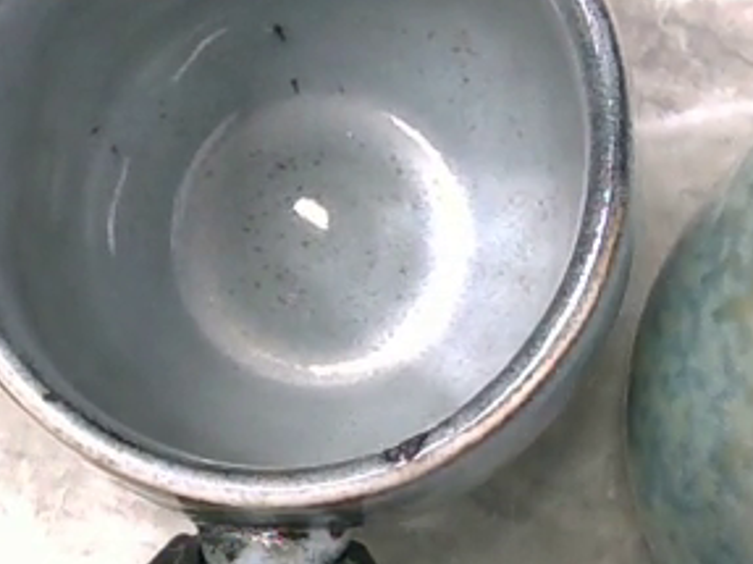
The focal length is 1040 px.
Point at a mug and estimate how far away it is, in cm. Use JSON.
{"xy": [274, 116], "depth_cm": 17.5}
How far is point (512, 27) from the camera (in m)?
0.14
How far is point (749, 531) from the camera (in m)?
0.11
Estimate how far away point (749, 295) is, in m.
0.11
